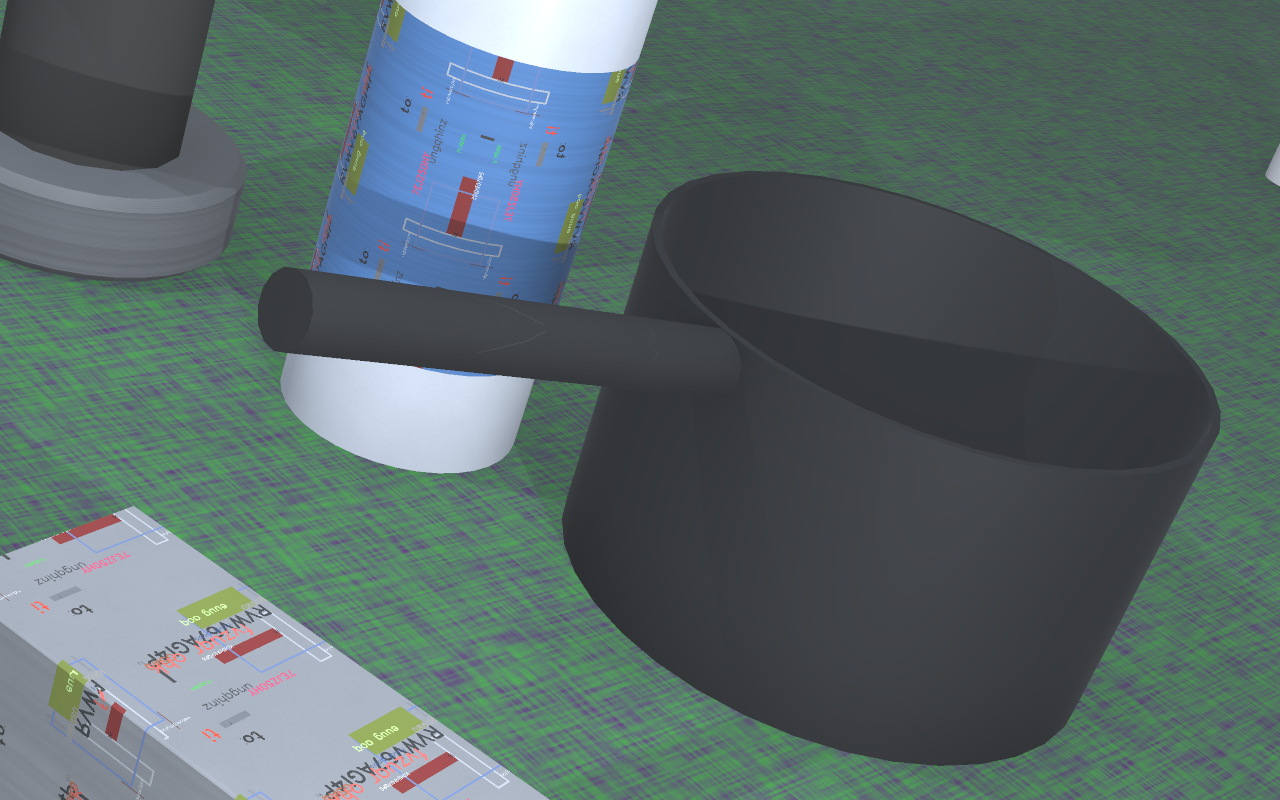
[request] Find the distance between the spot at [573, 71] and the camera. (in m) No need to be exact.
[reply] I'd say 0.73 meters.
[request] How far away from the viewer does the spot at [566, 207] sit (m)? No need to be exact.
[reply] It's about 0.76 meters away.
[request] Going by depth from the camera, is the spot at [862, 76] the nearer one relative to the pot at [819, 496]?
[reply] No.
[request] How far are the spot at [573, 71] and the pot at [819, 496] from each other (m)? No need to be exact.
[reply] approx 0.16 meters
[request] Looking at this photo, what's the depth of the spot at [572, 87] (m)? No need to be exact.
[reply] Roughly 0.73 meters from the viewpoint.
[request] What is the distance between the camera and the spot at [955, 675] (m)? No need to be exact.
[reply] Looks like 0.71 meters.
